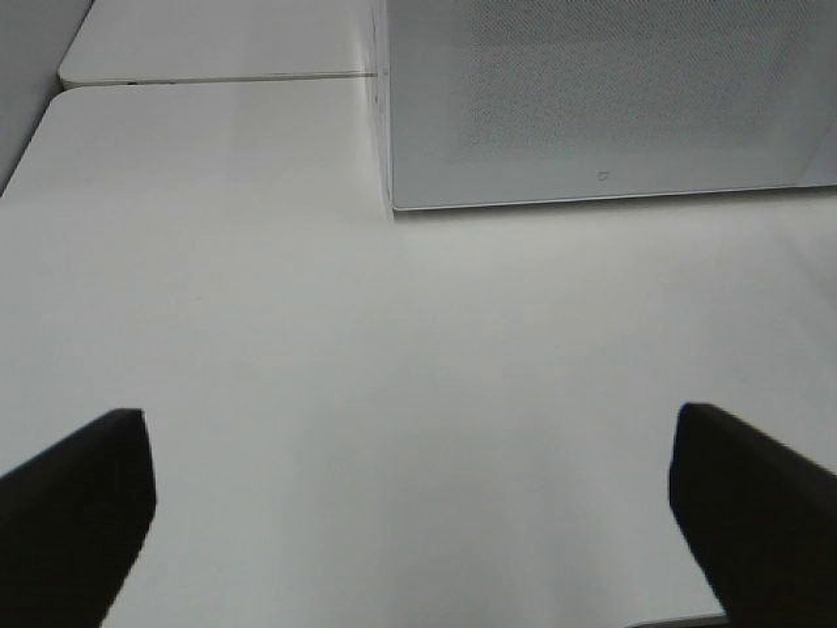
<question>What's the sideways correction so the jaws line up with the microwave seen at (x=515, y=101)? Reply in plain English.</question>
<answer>The left/right gap between the gripper fingers and the microwave measures 71 mm right.</answer>
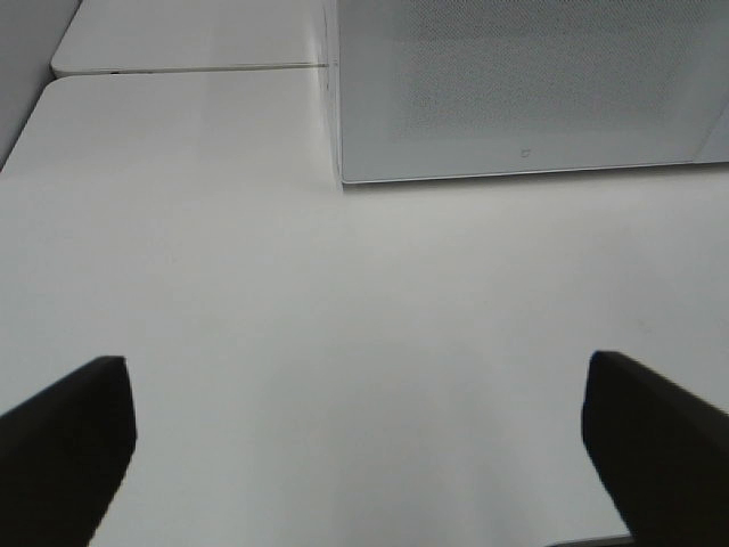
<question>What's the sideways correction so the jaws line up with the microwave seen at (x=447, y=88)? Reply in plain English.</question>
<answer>The left/right gap between the gripper fingers and the microwave measures 70 mm right.</answer>
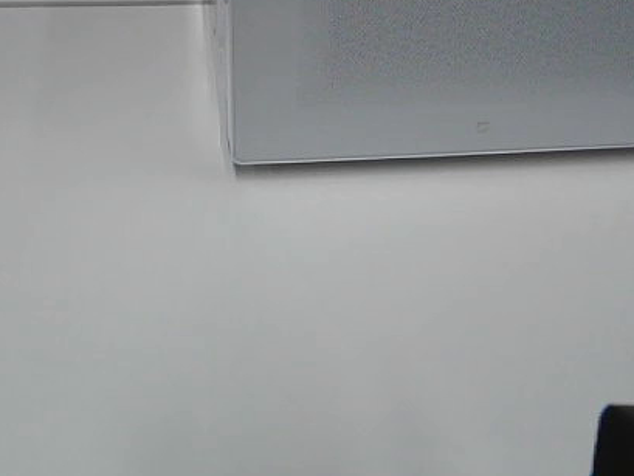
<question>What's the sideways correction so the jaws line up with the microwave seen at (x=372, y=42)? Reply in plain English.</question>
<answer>The left/right gap between the gripper fingers and the microwave measures 53 mm right.</answer>
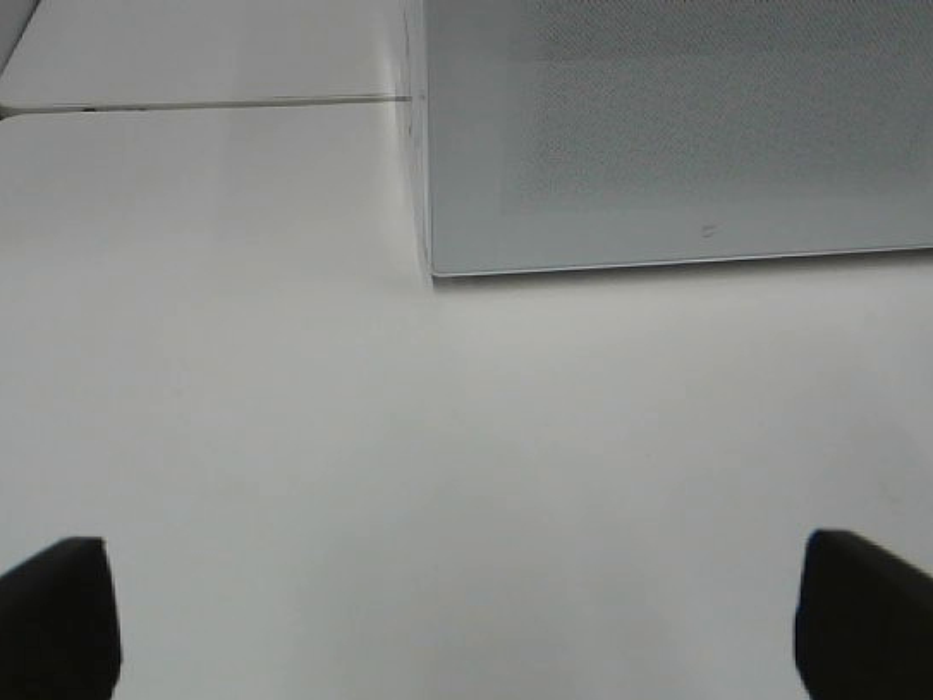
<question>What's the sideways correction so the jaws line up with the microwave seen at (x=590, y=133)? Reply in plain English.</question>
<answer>The left/right gap between the gripper fingers and the microwave measures 70 mm right.</answer>
